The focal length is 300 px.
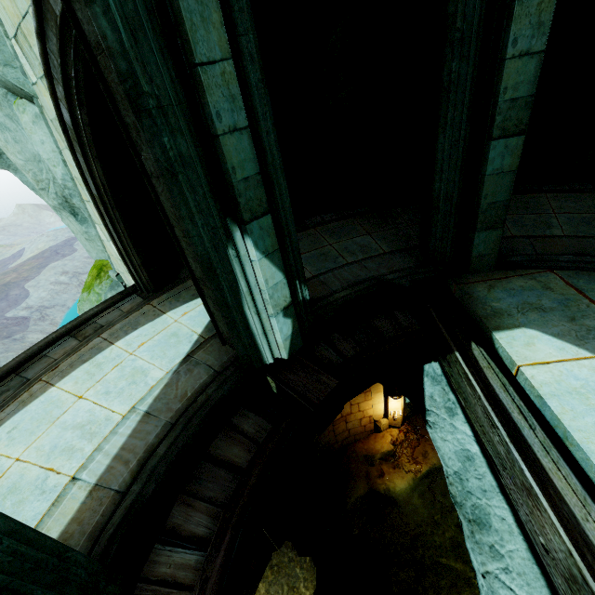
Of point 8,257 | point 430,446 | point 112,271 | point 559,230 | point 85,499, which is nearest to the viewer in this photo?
point 85,499

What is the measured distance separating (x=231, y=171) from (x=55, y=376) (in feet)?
14.2

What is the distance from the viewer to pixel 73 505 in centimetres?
291

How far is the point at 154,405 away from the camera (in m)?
3.71

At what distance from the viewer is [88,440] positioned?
3.49m

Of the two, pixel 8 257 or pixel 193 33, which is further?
pixel 8 257

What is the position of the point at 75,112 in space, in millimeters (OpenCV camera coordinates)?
(-2694, -2243, 3615)

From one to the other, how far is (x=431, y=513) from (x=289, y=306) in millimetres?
12143

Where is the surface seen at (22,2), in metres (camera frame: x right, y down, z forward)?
(-2.72, -2.92, 2.94)

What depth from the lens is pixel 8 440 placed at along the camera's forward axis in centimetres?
371

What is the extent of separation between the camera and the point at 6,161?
7086 millimetres

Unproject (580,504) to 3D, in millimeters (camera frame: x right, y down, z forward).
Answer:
(2277, 1664, 2393)

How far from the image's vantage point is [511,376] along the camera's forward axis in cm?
339

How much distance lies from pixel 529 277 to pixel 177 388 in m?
5.26

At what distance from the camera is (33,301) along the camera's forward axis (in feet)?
125

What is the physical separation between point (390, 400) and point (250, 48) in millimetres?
11011

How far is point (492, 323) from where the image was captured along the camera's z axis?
3838 millimetres

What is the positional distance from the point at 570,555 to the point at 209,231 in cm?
391

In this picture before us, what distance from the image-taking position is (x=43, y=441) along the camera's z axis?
142 inches

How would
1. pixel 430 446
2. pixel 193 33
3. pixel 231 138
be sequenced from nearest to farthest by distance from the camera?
pixel 193 33
pixel 231 138
pixel 430 446

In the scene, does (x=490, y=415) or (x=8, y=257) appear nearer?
(x=490, y=415)

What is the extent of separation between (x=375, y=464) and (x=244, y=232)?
12.0 meters
